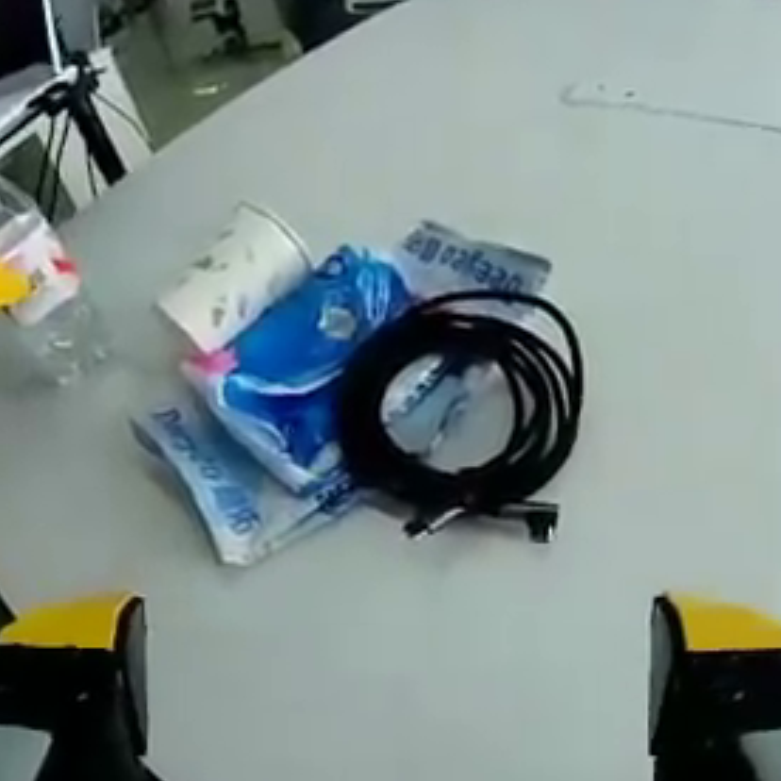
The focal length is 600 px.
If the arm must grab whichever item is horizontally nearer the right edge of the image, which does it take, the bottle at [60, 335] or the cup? The cup
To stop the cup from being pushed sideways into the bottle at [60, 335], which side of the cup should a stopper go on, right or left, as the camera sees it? Left
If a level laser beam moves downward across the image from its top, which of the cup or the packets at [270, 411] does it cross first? The cup
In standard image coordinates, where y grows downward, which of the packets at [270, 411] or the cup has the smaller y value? The cup
